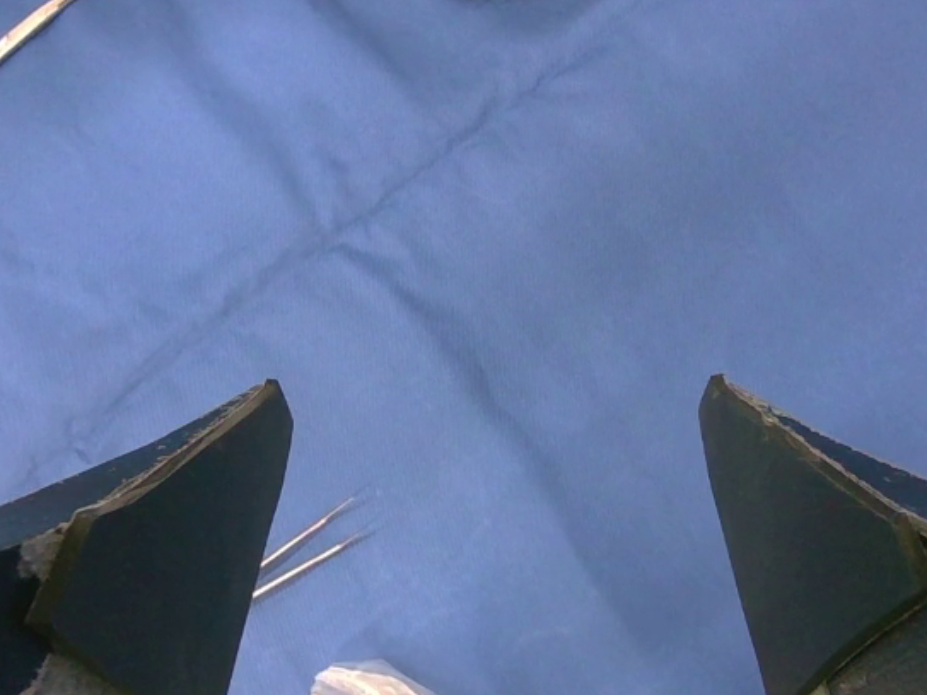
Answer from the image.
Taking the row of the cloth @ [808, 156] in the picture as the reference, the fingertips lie below it.
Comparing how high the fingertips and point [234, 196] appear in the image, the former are lower.
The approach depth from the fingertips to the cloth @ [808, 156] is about 12.9 centimetres.
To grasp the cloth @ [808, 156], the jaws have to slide right.
